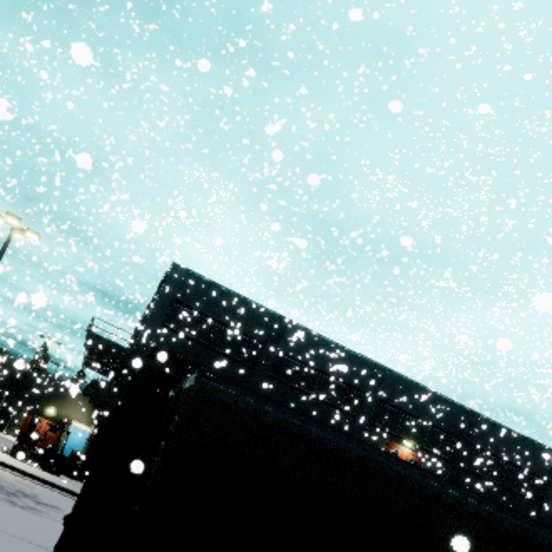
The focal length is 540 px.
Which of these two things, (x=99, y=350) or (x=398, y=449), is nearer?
(x=99, y=350)

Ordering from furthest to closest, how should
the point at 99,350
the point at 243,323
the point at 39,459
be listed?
the point at 243,323, the point at 99,350, the point at 39,459

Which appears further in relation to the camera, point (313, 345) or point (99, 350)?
point (313, 345)

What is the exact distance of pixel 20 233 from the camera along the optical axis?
25079mm

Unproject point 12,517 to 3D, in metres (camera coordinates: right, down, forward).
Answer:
(-6.58, 6.08, 11.84)

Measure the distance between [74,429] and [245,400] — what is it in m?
35.2

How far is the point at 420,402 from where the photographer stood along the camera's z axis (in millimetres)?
39774

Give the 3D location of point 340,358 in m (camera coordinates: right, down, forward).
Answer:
(4.43, 6.14, 38.47)

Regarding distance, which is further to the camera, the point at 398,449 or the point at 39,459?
the point at 398,449

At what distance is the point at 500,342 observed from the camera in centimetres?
441

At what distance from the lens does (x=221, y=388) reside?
17.7 feet

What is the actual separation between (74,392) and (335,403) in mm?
30832

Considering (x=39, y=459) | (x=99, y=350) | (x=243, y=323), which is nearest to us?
(x=39, y=459)

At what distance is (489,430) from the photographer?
41.1m

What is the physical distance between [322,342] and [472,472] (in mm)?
14734

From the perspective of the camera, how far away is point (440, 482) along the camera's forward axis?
5.94 metres

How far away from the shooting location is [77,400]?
126 feet

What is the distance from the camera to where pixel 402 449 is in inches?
1504

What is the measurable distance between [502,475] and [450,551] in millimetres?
39800

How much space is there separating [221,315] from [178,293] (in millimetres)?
3290

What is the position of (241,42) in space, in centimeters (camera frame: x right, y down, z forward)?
(-67, -387, 1006)

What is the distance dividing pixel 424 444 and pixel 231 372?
596 inches

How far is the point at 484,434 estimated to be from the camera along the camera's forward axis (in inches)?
1611
